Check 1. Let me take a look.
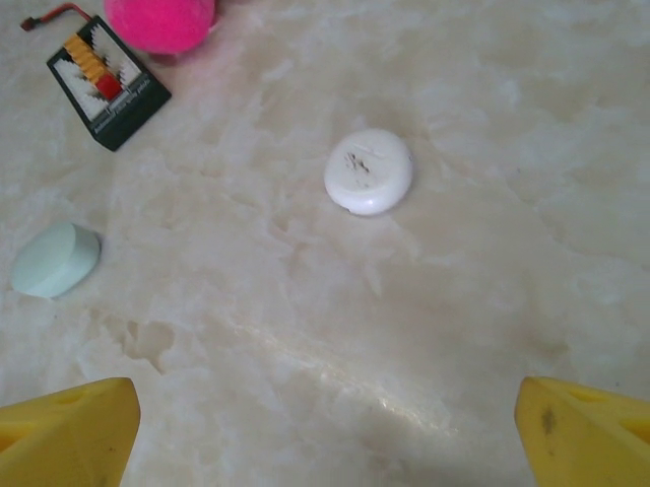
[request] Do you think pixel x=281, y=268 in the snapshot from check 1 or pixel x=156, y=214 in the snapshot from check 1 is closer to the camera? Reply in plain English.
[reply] Between pixel x=281, y=268 in the snapshot from check 1 and pixel x=156, y=214 in the snapshot from check 1, the one more in the foreground is pixel x=281, y=268 in the snapshot from check 1.
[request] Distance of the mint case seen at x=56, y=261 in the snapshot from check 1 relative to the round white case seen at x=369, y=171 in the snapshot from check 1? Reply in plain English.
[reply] A string stretched from the round white case seen at x=369, y=171 in the snapshot from check 1 to the mint case seen at x=56, y=261 in the snapshot from check 1 would measure 214 mm.
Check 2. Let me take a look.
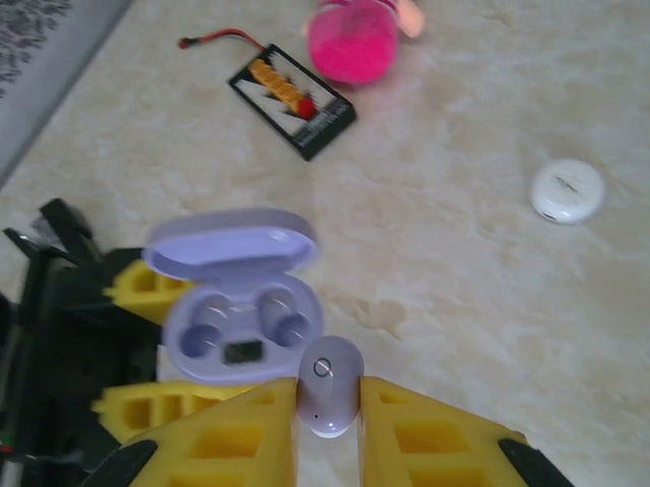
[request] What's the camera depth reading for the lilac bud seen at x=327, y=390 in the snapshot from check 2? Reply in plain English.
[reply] The lilac bud seen at x=327, y=390 in the snapshot from check 2 sits 89 mm from the camera.
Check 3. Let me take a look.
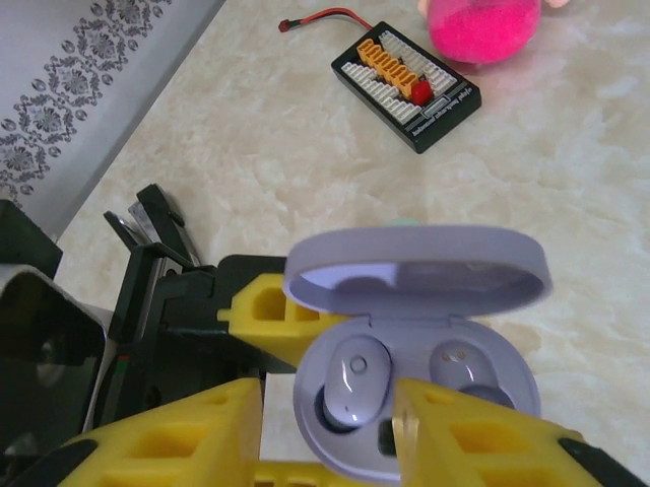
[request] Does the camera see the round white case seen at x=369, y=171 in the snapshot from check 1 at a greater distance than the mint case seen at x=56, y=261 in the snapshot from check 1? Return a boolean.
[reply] False
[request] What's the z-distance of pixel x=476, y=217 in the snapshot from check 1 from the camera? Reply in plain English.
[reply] From the look of it, pixel x=476, y=217 in the snapshot from check 1 is 203 mm from the camera.
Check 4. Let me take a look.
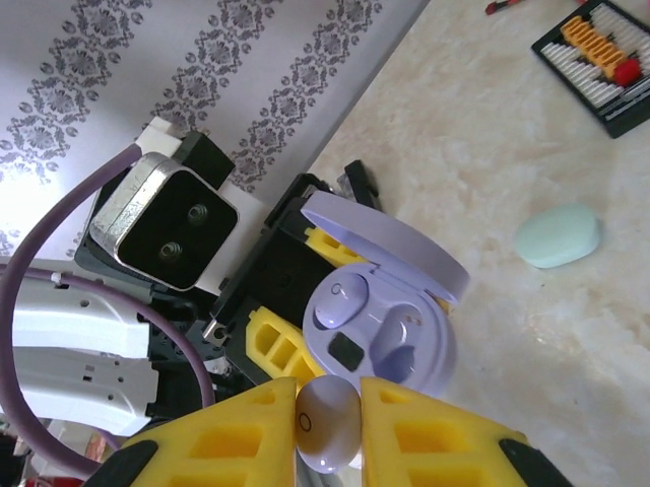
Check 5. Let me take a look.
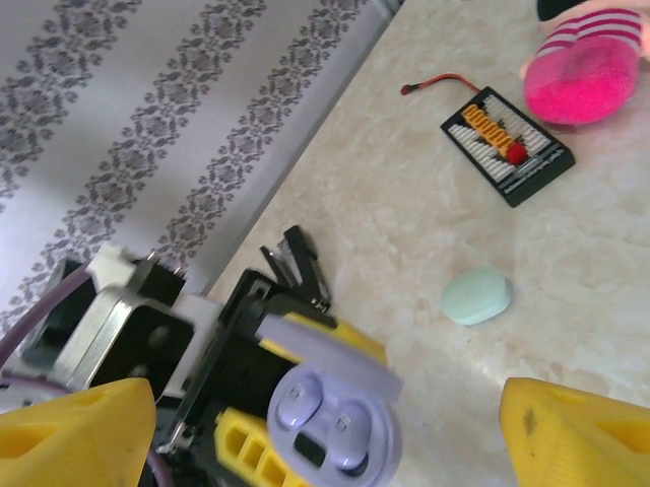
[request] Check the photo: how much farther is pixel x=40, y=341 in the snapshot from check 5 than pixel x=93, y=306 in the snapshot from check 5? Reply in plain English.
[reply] Depth-wise, pixel x=40, y=341 in the snapshot from check 5 exceeds pixel x=93, y=306 in the snapshot from check 5 by 68 mm.
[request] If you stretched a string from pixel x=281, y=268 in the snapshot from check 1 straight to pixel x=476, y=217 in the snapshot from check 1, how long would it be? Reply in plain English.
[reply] The direct distance between pixel x=281, y=268 in the snapshot from check 1 and pixel x=476, y=217 in the snapshot from check 1 works out to 109 mm.
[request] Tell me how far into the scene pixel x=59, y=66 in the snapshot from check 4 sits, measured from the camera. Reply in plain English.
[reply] The z-distance from the camera to pixel x=59, y=66 in the snapshot from check 4 is 512 mm.
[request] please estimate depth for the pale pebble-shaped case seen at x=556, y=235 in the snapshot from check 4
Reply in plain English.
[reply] In camera coordinates, the pale pebble-shaped case seen at x=556, y=235 in the snapshot from check 4 has a depth of 298 mm.
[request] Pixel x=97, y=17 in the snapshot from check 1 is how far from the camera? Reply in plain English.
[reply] The distance from the camera to pixel x=97, y=17 in the snapshot from check 1 is 367 mm.
